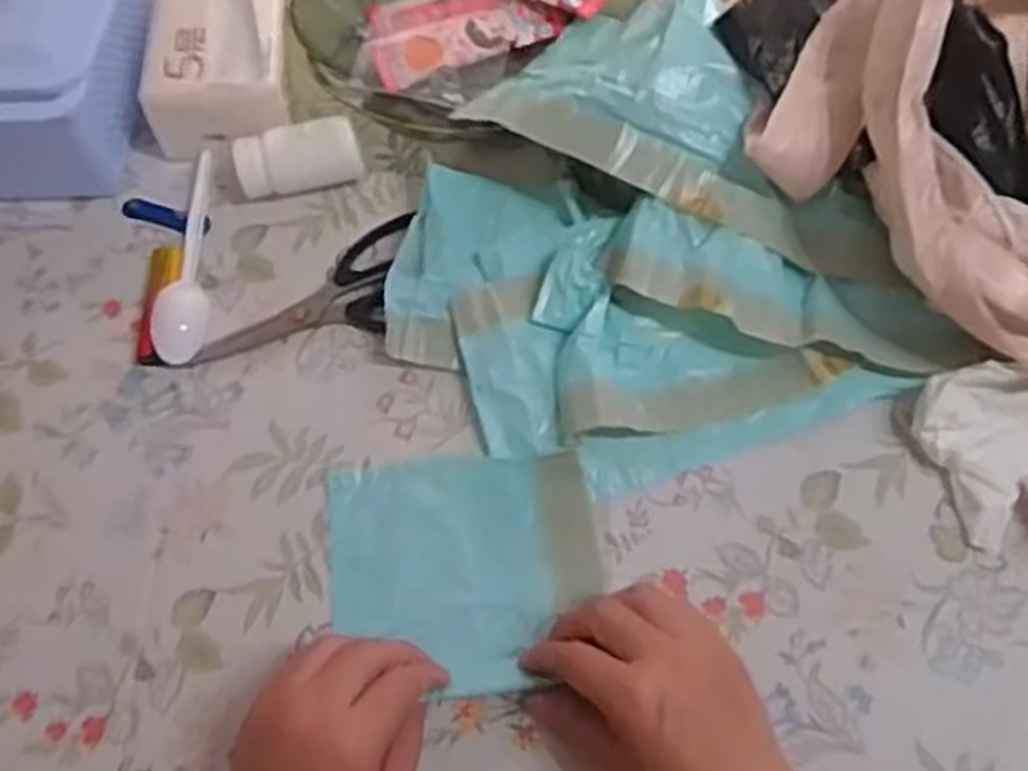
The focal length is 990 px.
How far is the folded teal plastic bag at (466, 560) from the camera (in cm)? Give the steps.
Opposite edges: (330, 575), (603, 575)
Actual size across the line of sight ≈ 14.6 cm
Apparent size = 603 - 330 = 273 px
Distance = focal length × actual size / apparent size = 990 × 14.6 / 273 = 52.9 cm
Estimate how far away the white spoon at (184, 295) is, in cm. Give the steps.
Opposite edges: (200, 152), (199, 351)
Actual size across the line of sight ≈ 12.7 cm
Apparent size = √((200 - 199)² + (351 - 152)²) = 199 px
Distance = focal length × actual size / apparent size = 990 × 12.7 / 199 = 63.2 cm
